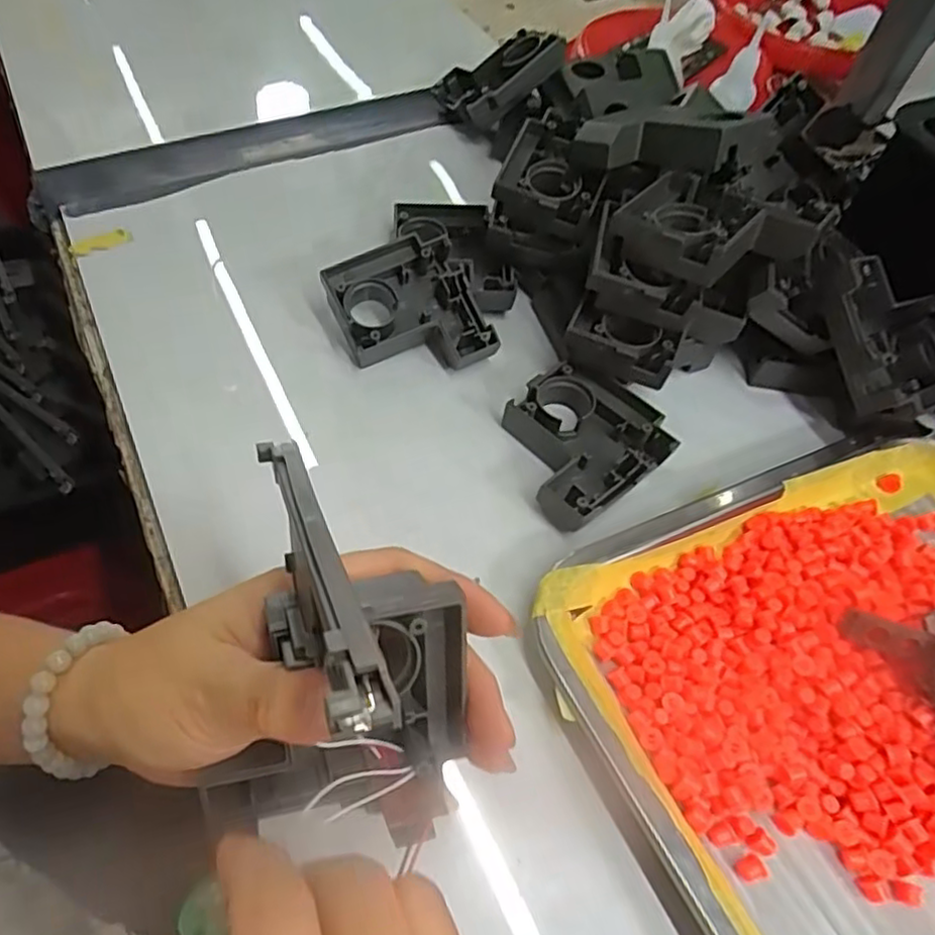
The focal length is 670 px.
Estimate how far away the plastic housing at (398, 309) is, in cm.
38.4
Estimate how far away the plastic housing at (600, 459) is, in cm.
34.8
